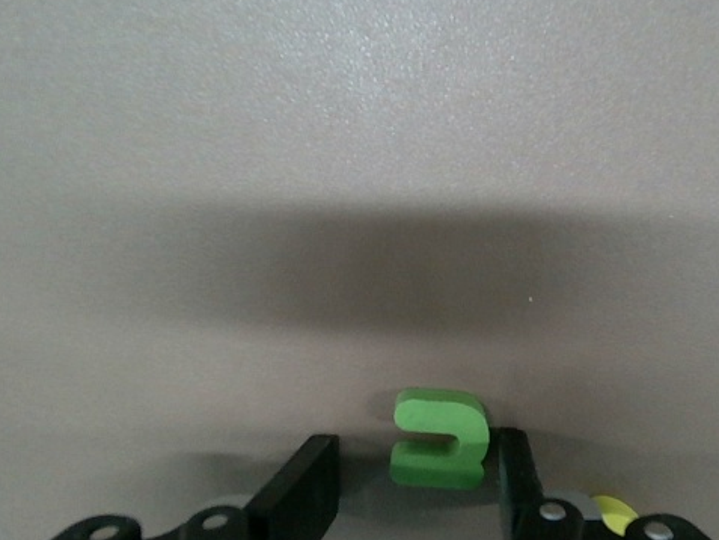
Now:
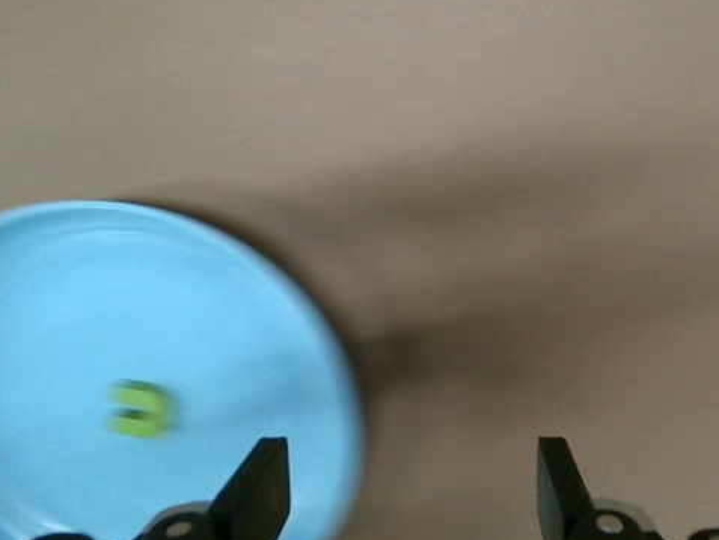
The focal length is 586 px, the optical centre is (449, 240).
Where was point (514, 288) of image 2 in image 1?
out of view
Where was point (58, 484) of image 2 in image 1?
out of view
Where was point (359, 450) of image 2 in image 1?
out of view
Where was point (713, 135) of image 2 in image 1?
[234, 129]
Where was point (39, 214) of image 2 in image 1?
out of view
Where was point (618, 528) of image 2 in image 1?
on the gripper
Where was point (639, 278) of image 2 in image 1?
[49, 336]
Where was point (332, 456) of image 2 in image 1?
out of view
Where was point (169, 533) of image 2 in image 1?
on the gripper
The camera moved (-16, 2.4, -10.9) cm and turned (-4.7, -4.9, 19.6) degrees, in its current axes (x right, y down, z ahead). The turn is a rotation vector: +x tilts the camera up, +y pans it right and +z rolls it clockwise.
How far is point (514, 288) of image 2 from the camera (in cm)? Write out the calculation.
Match in image 1: out of view, so can't triangulate
Depth ≈ 26.1 cm
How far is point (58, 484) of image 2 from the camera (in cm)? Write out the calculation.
Match in image 1: out of view, so can't triangulate
Depth ≈ 26.6 cm
